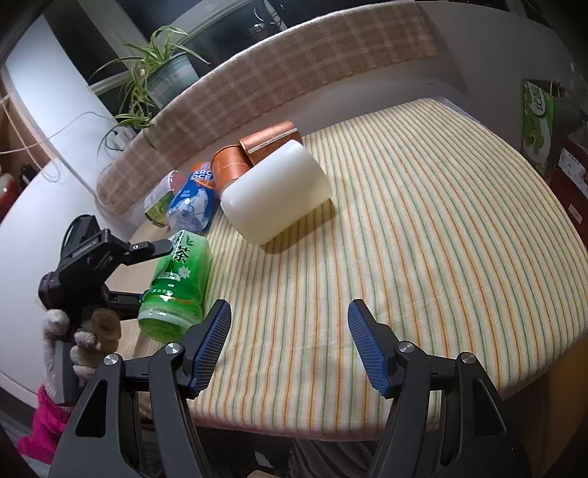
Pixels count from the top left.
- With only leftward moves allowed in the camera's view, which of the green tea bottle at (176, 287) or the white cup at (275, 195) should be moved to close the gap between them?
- the white cup
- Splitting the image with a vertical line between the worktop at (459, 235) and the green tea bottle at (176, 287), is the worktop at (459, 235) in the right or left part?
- right
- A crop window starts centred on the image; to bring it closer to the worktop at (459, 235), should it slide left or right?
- right
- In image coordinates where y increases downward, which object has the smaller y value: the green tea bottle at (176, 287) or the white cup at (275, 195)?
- the white cup
